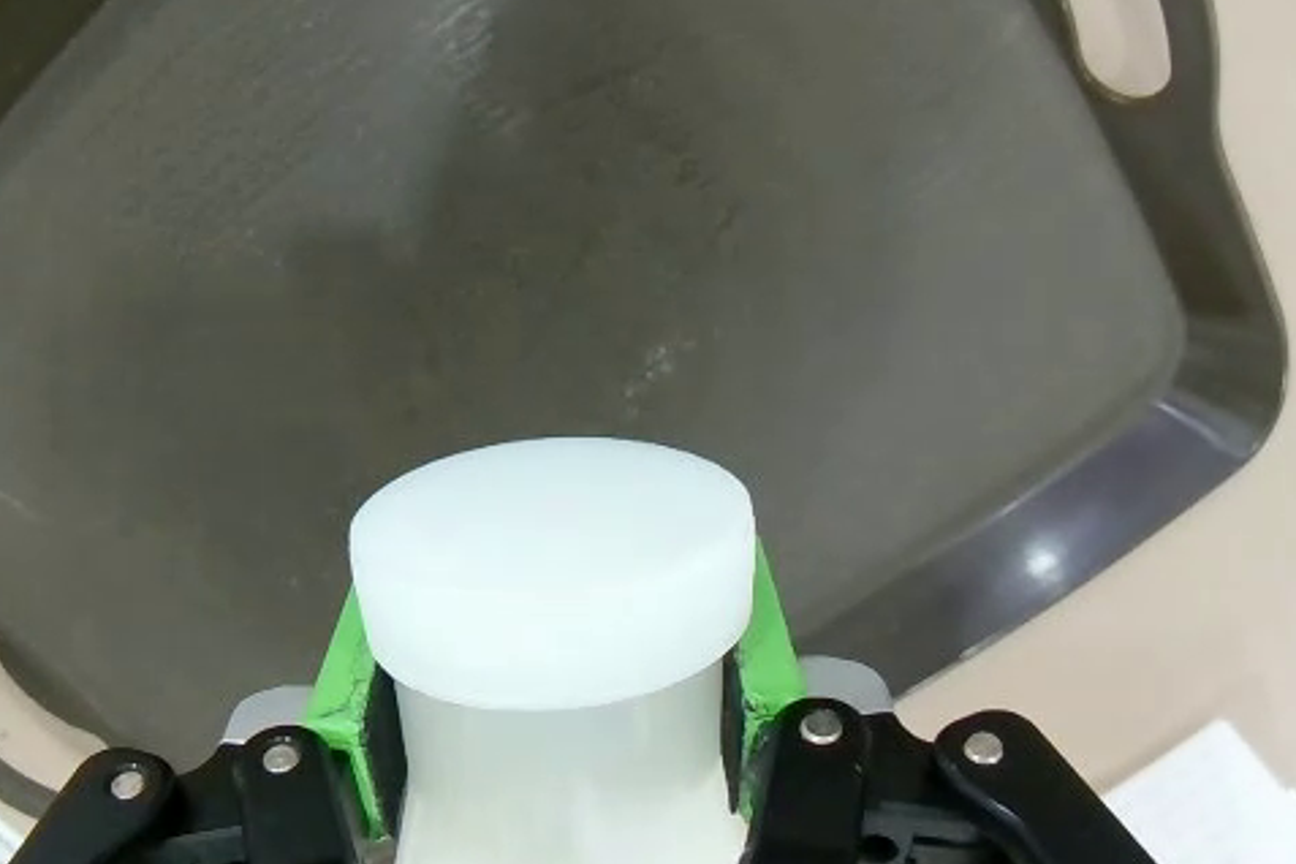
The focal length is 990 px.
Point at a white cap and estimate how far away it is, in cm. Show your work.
Pixel: (566, 569)
Edges: (354, 573), (751, 573)
Size in the image = 751 − 354 = 397 px
Real size ≈ 4.8 cm
Depth = focal length × real size / size in the image = 990 × 4.8 / 397 = 12.0 cm
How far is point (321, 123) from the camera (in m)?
0.222
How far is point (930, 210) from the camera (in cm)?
22.4
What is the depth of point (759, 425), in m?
0.249
